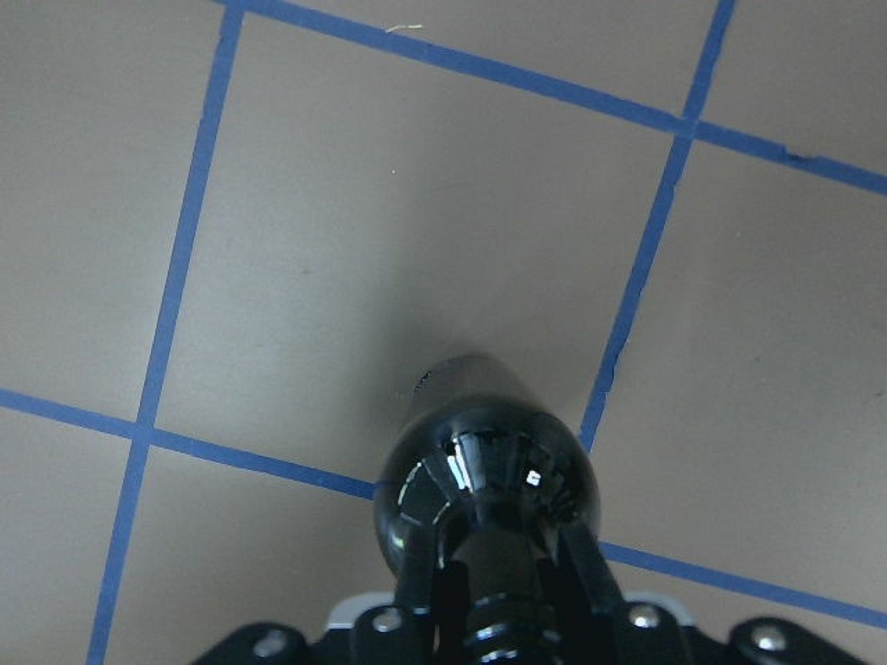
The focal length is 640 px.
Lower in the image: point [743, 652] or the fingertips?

Point [743, 652] is lower in the image.

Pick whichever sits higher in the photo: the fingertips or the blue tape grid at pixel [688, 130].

In the photo, the blue tape grid at pixel [688, 130] appears higher than the fingertips.

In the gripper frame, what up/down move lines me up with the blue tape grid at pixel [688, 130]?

It's 146 mm up.

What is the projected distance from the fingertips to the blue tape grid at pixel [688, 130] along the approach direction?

194 mm from the fingertips.

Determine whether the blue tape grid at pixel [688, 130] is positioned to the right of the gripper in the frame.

yep

